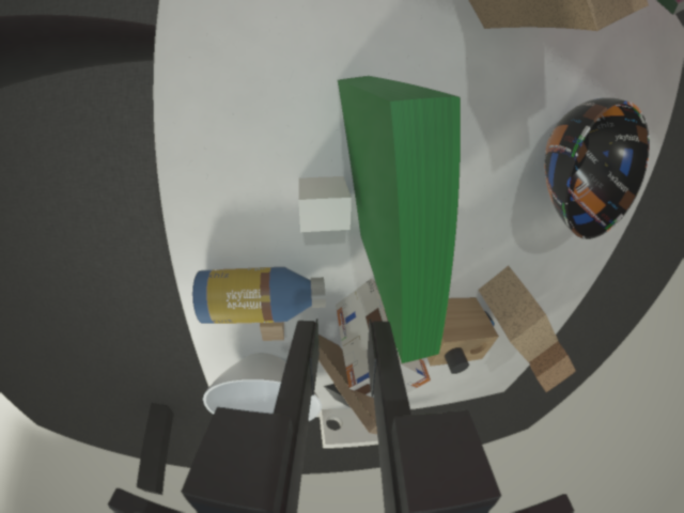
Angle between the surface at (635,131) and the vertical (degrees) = 12
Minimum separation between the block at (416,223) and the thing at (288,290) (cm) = 4.9
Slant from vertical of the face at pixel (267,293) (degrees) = 44
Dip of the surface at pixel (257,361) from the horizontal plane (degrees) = 53
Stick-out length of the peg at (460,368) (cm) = 2.2
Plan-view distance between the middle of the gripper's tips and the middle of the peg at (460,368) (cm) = 24.1
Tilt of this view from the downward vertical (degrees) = 37
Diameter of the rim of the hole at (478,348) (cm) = 2.4
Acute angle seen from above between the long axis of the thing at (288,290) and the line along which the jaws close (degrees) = 2
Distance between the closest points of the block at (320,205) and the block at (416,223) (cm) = 0.7
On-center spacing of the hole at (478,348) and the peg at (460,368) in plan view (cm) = 3.7
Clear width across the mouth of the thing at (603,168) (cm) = 14.4
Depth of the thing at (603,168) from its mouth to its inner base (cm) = 6.8
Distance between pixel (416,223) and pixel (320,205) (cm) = 11.5
